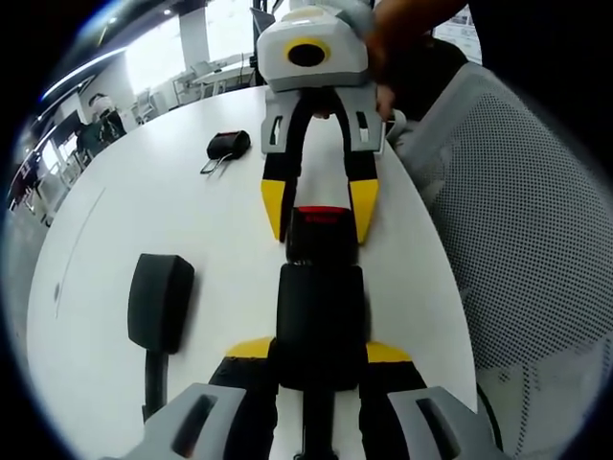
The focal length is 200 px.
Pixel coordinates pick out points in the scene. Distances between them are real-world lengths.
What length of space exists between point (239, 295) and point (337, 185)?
139 mm

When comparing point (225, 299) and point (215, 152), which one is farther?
point (215, 152)

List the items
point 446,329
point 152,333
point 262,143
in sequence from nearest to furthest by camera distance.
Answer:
point 152,333 < point 446,329 < point 262,143

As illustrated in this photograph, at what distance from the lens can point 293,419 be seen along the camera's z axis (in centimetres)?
9.3

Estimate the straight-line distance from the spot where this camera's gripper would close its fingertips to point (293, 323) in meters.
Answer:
0.031

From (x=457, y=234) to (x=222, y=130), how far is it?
385 mm

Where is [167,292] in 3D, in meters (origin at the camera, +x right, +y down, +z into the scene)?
(-0.104, 0.033, 0.110)

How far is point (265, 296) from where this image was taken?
139 millimetres

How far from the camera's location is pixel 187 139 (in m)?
0.288

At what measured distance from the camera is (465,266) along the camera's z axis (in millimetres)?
167

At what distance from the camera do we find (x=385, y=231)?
0.557 ft

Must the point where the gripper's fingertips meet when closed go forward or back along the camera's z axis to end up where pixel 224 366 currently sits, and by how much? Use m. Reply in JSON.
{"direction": "back", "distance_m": 0.041}

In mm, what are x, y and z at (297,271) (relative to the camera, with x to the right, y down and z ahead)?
(-11, 15, 115)

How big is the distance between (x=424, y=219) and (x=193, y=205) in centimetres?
24.0

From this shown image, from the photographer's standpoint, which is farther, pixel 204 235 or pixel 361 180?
pixel 204 235

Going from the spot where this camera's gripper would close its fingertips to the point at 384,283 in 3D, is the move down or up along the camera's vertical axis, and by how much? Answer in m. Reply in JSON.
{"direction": "up", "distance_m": 0.030}

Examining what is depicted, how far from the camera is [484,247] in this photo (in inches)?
5.71

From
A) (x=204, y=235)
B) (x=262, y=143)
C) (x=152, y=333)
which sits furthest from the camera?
(x=204, y=235)

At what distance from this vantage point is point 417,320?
12.8 centimetres

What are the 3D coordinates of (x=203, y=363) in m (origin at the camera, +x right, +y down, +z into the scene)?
(-0.080, 0.083, 0.109)

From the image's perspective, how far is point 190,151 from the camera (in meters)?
0.257

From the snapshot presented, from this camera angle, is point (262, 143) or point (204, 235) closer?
point (262, 143)

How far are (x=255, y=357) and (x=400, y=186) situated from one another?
0.207m

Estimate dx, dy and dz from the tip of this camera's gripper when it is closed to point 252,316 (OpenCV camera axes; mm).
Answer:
(-49, -9, 15)

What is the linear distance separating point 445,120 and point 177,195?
0.337m

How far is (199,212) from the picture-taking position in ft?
0.601

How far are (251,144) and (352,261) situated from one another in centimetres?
22.1
